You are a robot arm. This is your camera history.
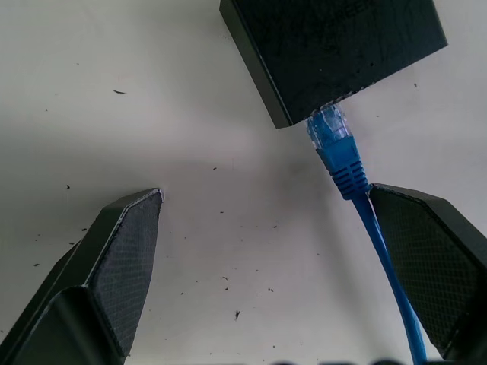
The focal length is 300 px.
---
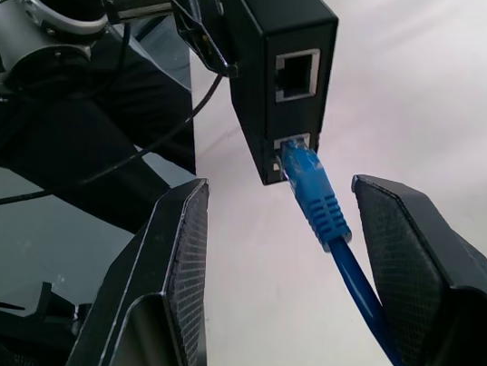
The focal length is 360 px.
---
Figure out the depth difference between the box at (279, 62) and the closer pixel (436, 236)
It's 21 mm deeper.
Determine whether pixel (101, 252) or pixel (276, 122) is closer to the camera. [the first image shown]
Closer: pixel (101, 252)
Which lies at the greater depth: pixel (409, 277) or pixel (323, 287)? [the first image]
Farther: pixel (323, 287)
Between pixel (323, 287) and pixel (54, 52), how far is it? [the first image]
Close to 122 mm.
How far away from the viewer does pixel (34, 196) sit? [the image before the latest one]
Looks like 94 mm.
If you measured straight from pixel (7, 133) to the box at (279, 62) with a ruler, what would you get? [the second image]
Around 547 mm.
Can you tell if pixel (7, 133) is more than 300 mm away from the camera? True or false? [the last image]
true
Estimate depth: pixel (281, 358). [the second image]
Maybe 183 mm.
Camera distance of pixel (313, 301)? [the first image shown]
116 mm.
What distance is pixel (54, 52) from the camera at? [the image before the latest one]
Maybe 90 mm.
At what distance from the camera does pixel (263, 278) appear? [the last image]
About 216 mm.
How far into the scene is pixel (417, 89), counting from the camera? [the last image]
The camera is 232 mm from pixel (417, 89).
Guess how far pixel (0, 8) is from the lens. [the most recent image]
242 mm from the camera.
